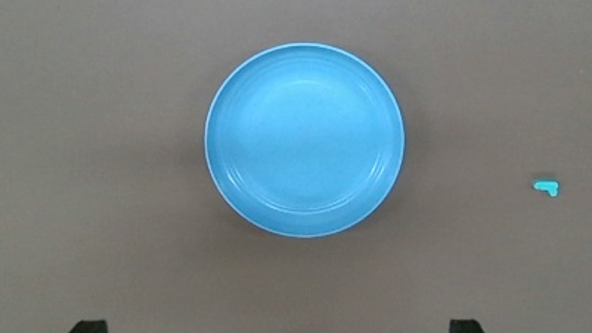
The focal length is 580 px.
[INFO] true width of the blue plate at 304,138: 8 in
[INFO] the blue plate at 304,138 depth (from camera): 23 in
